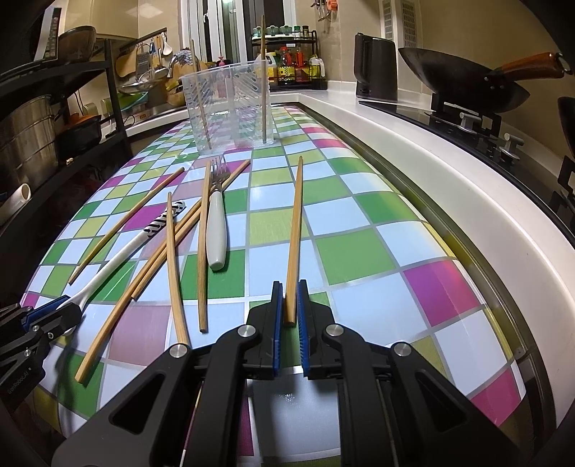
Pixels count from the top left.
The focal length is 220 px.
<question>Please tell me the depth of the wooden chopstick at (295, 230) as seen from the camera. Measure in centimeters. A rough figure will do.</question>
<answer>17</answer>
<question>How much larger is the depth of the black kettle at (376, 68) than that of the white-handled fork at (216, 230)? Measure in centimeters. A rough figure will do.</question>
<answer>35</answer>
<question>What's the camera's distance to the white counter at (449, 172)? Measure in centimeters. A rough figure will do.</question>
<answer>14</answer>
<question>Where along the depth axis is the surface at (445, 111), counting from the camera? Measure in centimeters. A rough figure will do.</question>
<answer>35</answer>
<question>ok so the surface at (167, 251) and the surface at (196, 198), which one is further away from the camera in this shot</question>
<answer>surface at (196, 198)</answer>
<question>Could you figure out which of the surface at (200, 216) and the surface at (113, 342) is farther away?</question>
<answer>surface at (200, 216)</answer>
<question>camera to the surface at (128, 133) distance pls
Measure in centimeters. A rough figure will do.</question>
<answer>76</answer>
